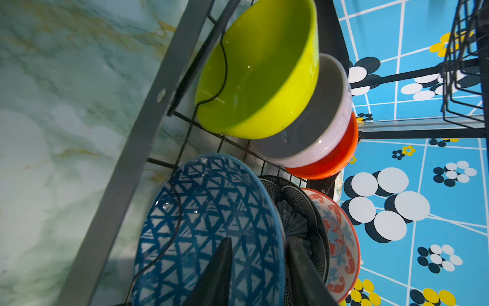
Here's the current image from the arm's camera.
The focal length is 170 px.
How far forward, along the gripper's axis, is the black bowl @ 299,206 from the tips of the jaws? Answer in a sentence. Only counting the approach direction, the black bowl @ 299,206 is forward of the fingertip plane by 0.062 m.
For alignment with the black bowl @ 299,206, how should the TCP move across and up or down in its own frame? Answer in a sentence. Move the gripper 0.042 m to the right and 0.031 m down.
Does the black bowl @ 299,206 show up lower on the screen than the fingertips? No.
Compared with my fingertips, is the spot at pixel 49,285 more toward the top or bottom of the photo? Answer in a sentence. The spot at pixel 49,285 is closer to the bottom edge than the fingertips.
